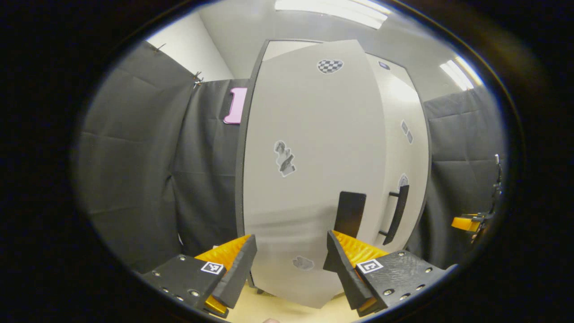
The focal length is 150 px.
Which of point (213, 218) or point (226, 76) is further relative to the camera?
point (226, 76)

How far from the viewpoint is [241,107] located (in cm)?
86.6

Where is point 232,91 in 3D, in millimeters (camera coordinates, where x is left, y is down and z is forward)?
(407, -599, 864)

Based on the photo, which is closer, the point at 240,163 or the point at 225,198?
the point at 240,163

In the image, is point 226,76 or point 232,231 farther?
point 226,76

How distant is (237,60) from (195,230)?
258.2cm

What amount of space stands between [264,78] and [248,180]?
0.936ft

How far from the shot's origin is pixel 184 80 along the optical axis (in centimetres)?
71.6

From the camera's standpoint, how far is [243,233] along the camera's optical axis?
29.5 cm

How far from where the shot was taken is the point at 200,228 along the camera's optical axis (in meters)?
0.757

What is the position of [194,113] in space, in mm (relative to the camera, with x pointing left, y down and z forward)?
(677, -409, 812)

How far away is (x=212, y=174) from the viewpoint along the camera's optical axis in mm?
809

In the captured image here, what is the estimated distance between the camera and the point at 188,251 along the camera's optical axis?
2.278 ft

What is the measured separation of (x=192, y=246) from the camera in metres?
0.718

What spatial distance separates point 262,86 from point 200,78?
1.161 metres

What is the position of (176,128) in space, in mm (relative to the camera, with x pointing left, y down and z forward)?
(777, -277, 742)

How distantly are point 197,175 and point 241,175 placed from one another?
684 millimetres

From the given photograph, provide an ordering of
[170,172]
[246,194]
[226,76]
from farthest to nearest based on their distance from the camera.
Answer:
[226,76]
[170,172]
[246,194]

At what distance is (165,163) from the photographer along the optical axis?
2.195 feet

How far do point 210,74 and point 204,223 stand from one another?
1934 millimetres

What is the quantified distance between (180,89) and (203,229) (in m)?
1.176

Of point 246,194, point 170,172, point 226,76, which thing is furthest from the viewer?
point 226,76

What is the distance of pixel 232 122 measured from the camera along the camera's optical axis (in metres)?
0.852
